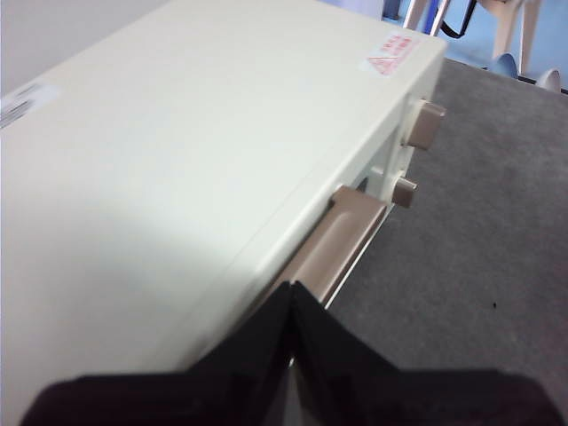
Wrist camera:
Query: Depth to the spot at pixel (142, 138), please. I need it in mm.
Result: 211 millimeters
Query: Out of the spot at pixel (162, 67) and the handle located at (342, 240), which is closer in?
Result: the handle located at (342, 240)
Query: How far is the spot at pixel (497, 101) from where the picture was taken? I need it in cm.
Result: 58 centimeters
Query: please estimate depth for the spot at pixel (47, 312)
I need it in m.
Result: 0.15 meters
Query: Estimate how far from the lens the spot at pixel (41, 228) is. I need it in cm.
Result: 18 centimeters
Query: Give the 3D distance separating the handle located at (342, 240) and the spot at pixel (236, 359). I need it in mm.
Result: 106 millimeters
